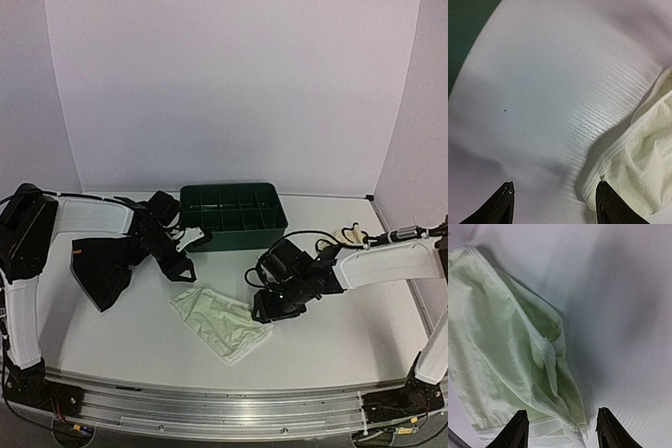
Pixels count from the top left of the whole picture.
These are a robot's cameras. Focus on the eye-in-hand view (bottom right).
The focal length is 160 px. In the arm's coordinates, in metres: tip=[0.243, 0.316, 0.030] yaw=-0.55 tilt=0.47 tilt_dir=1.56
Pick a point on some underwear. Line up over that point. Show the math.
Underwear: at (497, 349)
Going straight down, the gripper lands at: (572, 397)
Offset right in the image ≈ -0.063 m
Offset up in the image ≈ 0.039 m
Image right, in the arm's axes = (cos(yaw), sin(yaw)) = (cos(-0.55), sin(-0.55)) = (0.853, -0.523)
Image up, in the arm's axes = (-sin(yaw), cos(yaw)) = (0.523, 0.853)
Move = offset right * image right + offset up * image up = -0.063 * (0.853, -0.523) + 0.039 * (0.523, 0.853) = (-0.033, 0.066) m
Target = tip + move = (0.243, 0.316) + (-0.033, 0.066) = (0.210, 0.382) m
Length of the move = sqrt((-0.033)^2 + 0.066^2) = 0.074 m
Already lined up (within 0.02 m)? 0.074 >= 0.02, so no
